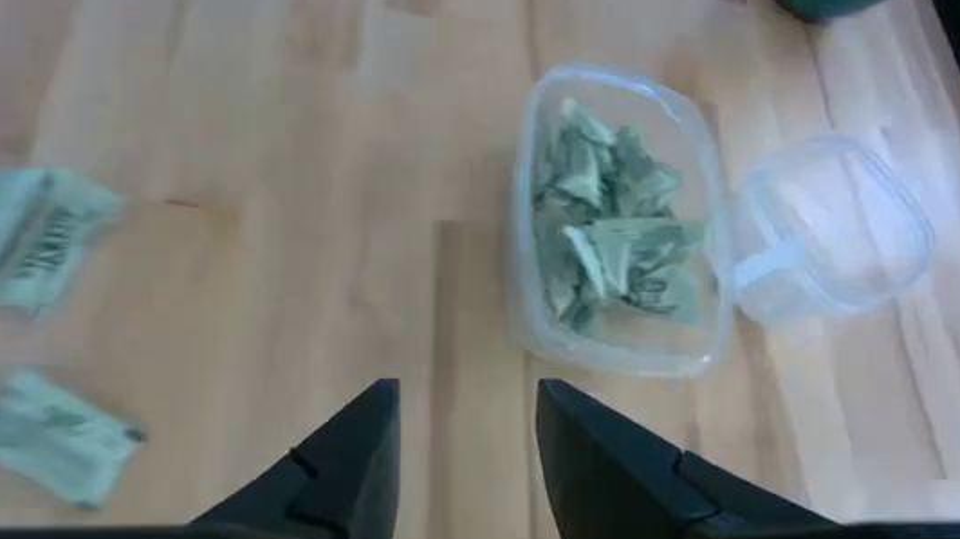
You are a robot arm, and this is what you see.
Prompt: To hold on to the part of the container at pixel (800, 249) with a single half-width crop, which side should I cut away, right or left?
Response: Left

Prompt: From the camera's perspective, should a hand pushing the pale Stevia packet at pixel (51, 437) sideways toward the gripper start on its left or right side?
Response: Left

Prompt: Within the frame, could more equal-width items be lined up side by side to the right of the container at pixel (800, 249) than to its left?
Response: No

